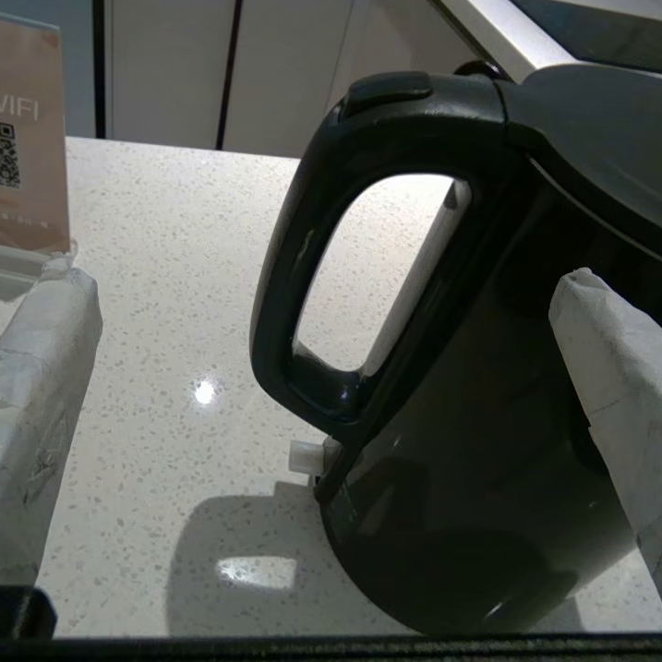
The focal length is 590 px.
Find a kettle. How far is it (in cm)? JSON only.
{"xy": [628, 178], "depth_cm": 15.4}
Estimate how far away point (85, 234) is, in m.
0.431
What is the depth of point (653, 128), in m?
0.179
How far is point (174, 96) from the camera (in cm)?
168.7
